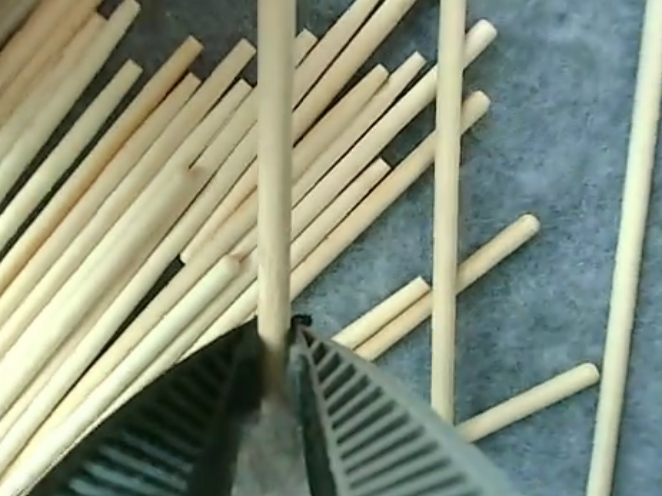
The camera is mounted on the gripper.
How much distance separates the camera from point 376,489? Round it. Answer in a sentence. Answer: Measured from the camera, point 376,489 is 9 centimetres away.
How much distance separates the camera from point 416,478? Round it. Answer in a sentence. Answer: Measured from the camera, point 416,478 is 9 centimetres away.
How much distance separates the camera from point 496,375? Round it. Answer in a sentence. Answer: Measured from the camera, point 496,375 is 18 centimetres away.
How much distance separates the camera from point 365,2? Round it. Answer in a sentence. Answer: Measured from the camera, point 365,2 is 16 centimetres away.
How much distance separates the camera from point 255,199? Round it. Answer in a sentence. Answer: Measured from the camera, point 255,199 is 17 centimetres away.
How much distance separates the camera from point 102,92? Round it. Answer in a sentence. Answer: Measured from the camera, point 102,92 is 17 centimetres away.
